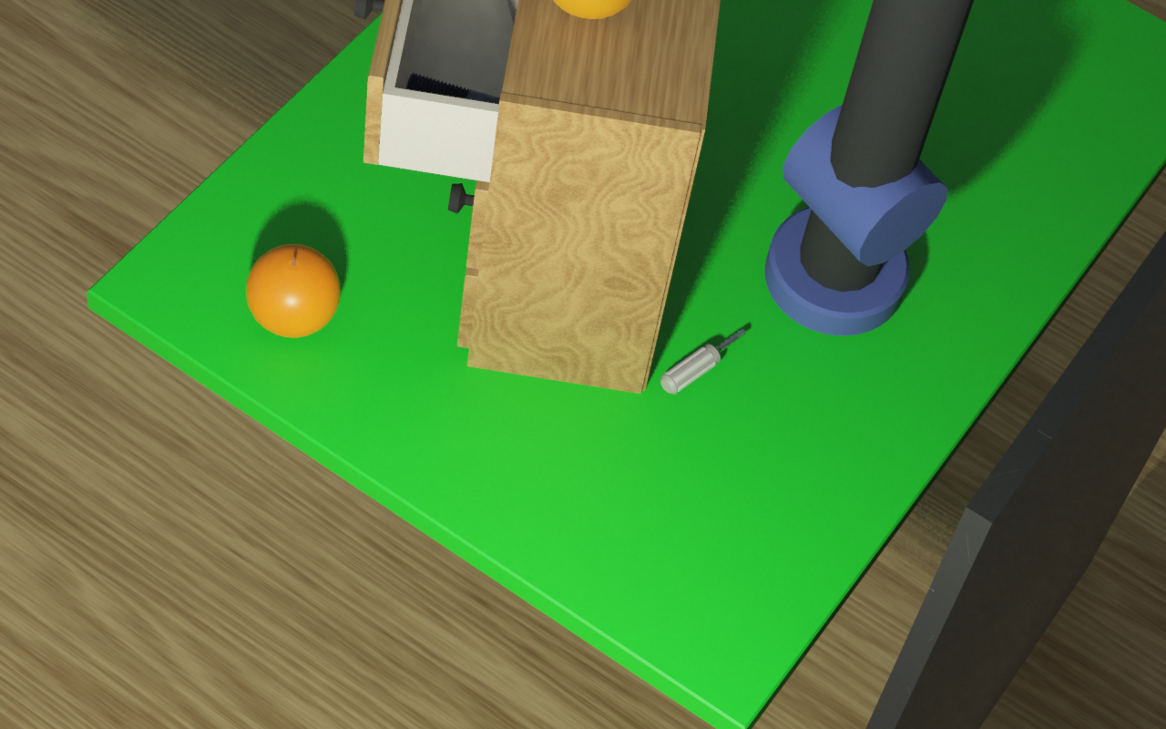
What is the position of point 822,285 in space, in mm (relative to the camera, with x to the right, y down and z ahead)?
(217, -71, 2273)

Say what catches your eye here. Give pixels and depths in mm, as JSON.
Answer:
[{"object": "screwdriver", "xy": [696, 364], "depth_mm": 2227}]

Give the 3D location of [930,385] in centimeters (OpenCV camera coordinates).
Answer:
(31.4, 1.9, 226.7)

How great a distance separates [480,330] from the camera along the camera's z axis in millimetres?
2177

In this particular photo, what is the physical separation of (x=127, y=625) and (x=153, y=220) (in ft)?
2.042

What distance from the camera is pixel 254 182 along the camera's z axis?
231.4 cm

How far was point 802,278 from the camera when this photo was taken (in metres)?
2.275

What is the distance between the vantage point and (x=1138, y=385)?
2138 millimetres

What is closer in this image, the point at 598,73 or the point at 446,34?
the point at 598,73

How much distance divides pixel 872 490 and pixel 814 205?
255 millimetres

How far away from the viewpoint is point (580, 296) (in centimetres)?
212.0

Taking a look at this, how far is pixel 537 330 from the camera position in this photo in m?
2.167

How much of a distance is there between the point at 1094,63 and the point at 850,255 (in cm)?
44.4

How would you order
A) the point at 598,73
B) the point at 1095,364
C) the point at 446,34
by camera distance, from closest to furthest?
the point at 1095,364
the point at 598,73
the point at 446,34

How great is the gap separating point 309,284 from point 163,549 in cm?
105.7

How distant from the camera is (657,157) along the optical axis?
1957 mm

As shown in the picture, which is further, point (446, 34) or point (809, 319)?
point (809, 319)

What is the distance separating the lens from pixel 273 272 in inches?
85.42
